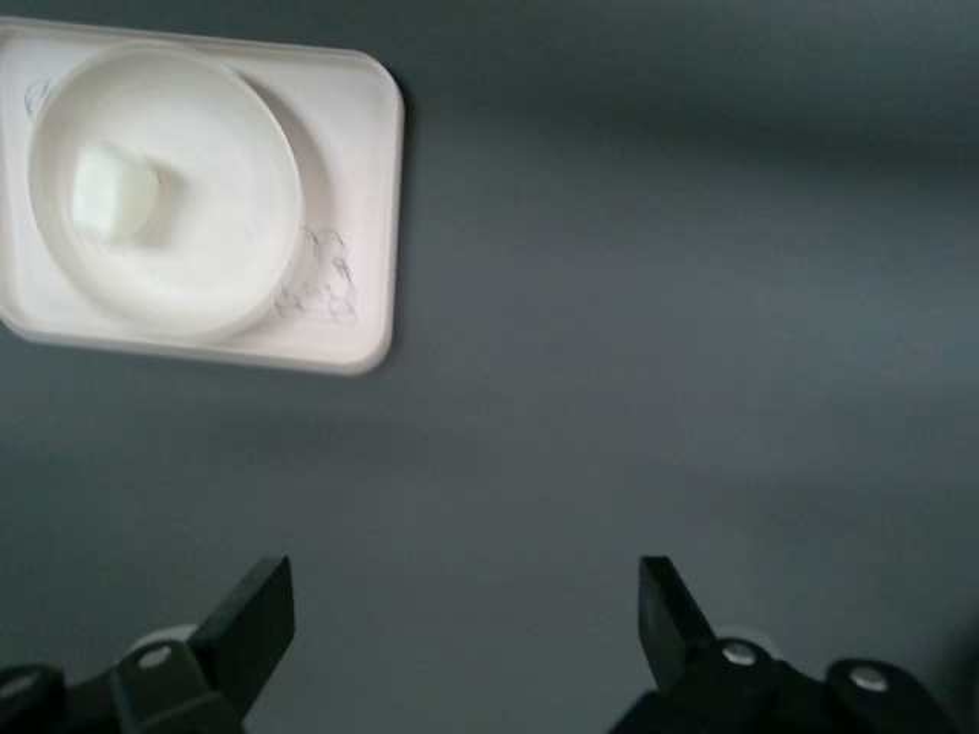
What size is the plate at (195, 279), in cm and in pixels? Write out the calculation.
Actual size: about 19.8 cm
Opposite edges: (39, 113), (293, 265)
Size in pixels = sqrt((293 - 39)^2 + (265 - 113)^2) = 296 px
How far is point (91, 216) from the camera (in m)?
0.400
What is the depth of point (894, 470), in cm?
46.3
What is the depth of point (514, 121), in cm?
41.9
